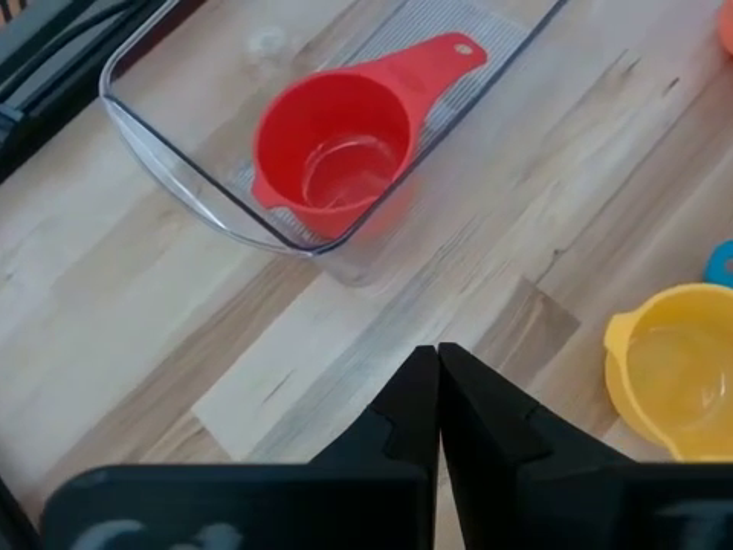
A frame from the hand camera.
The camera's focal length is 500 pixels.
(1) From the camera's view, which side of the red cup near column 339, row 130 should I push, left or right, to slide it toward the yellow cup near column 726, row 390?
Solution: left
(2) Which way must the camera pan, right or left, for the yellow cup near column 726, row 390 to arrive at the middle of the frame?
Solution: right
